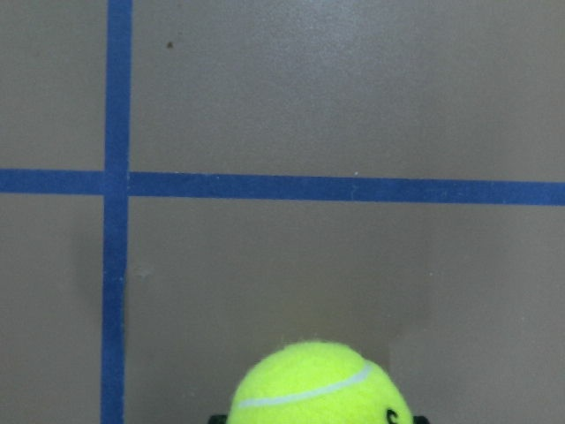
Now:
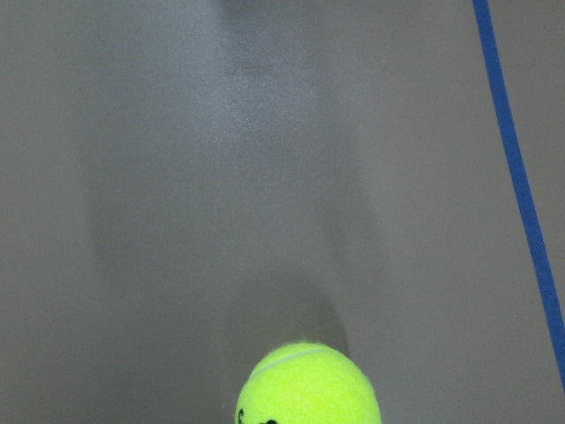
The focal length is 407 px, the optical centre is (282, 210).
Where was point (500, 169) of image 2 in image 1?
out of view
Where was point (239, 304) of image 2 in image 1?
out of view
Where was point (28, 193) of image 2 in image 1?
out of view
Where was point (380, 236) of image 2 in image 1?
out of view
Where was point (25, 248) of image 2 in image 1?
out of view
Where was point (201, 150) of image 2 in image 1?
out of view
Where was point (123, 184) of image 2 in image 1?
out of view
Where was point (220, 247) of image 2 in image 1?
out of view
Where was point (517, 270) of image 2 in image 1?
out of view
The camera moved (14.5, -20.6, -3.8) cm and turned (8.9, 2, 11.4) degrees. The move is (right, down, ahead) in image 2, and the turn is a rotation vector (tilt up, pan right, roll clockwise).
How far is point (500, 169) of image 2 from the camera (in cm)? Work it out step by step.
In image 1: out of view, so can't triangulate
Depth by eye ≈ 25.5 cm
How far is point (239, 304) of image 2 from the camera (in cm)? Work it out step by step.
In image 1: out of view, so can't triangulate
Depth by eye ≈ 23.7 cm
